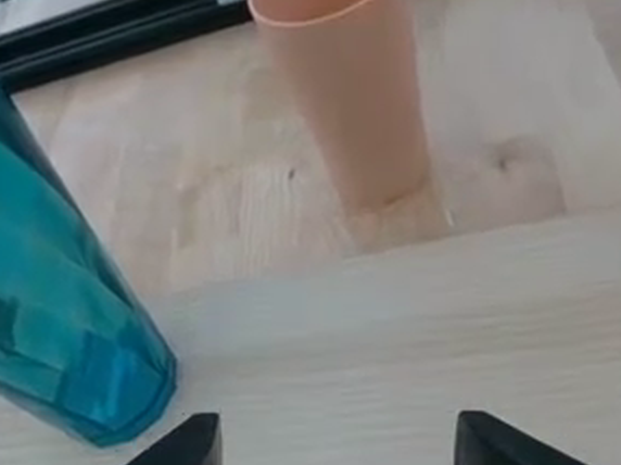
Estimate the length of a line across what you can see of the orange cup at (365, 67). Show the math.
True span ≈ 6.6 cm
Opposite edges: (283, 77), (414, 62)
Span in the image = √((414 - 283)² + (77 - 62)²) = 132 px
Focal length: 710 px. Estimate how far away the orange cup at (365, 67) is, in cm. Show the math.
Distance = focal length · true span / span in the image = 710 · 6.6 / 132 = 35.5 cm
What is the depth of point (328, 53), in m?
0.326
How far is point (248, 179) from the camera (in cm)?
46.6
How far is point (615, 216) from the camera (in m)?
0.306
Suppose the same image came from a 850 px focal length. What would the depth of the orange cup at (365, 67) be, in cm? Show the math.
Distance = focal length · true span / span in the image = 850 · 6.6 / 132 = 42.5 cm
